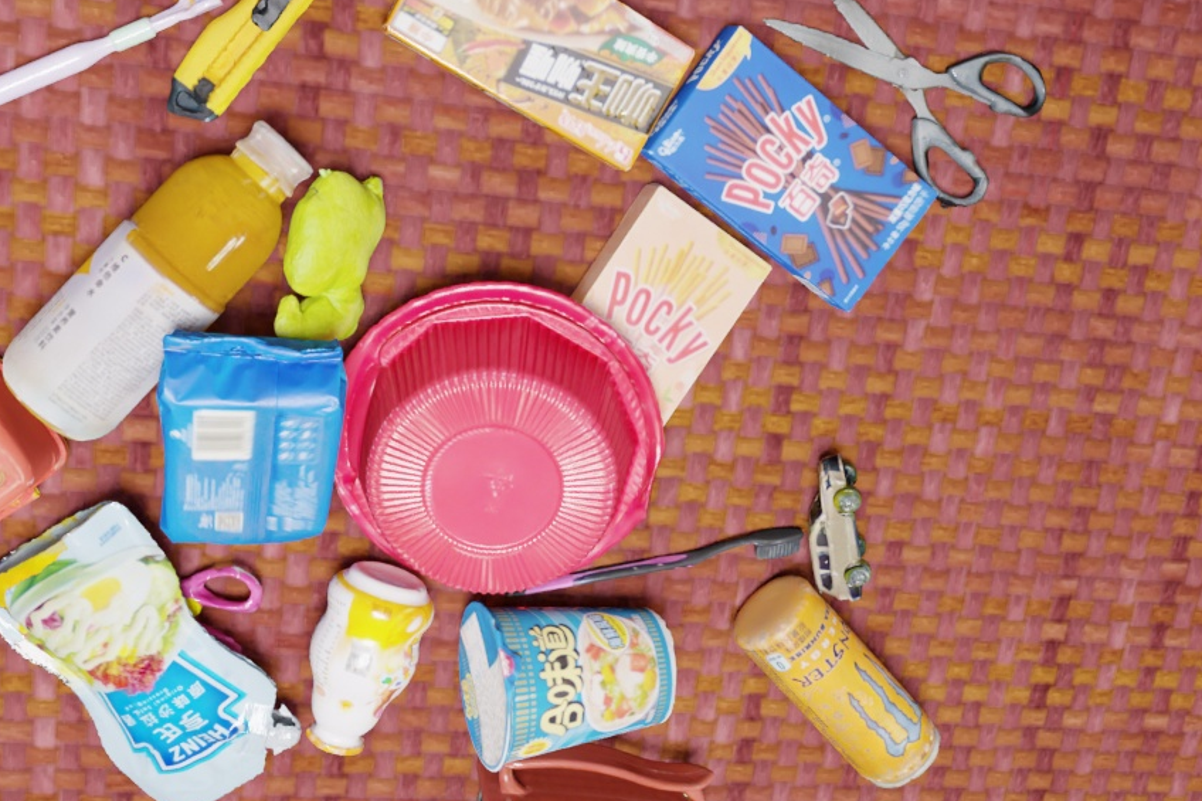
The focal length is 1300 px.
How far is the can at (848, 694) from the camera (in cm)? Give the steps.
Edge pixels: (753, 592), (923, 774)
True size ~ 15.5 cm
Apparent size = sqrt((923 - 753)**2 + (774 - 592)**2) = 249 px
Depth = focal length * true size / apparent size = 1300 * 15.5 / 249 = 80.9 cm
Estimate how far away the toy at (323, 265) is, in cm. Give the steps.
Edge pixels: (345, 171), (314, 339)
True size ~ 9.1 cm
Apparent size = sqrt((345 - 314)**2 + (339 - 171)**2) = 171 px
Depth = focal length * true size / apparent size = 1300 * 9.1 / 171 = 69.2 cm
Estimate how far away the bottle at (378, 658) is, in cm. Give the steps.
Edge pixels: (393, 564), (330, 753)
True size ~ 11.5 cm
Apparent size = sqrt((393 - 330)**2 + (753 - 564)**2) = 199 px
Depth = focal length * true size / apparent size = 1300 * 11.5 / 199 = 75.1 cm
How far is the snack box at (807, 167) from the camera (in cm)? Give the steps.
Edge pixels: (683, 83), (895, 253)
True size ~ 15.4 cm
Apparent size = sqrt((895 - 683)**2 + (253 - 83)**2) = 272 px
Depth = focal length * true size / apparent size = 1300 * 15.4 / 272 = 73.6 cm
